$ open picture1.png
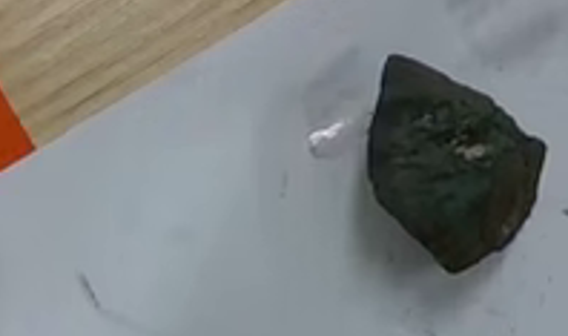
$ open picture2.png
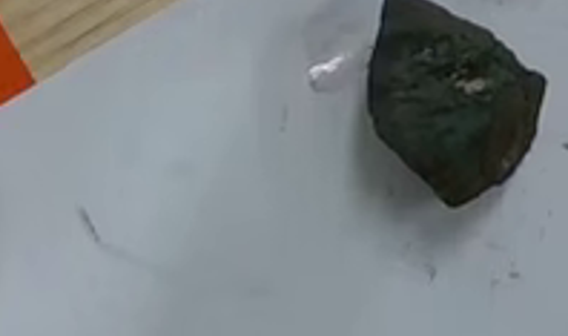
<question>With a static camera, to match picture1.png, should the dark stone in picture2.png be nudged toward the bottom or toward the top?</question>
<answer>toward the bottom</answer>
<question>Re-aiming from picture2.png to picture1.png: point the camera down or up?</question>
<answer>up</answer>
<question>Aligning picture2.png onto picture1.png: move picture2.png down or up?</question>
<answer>down</answer>
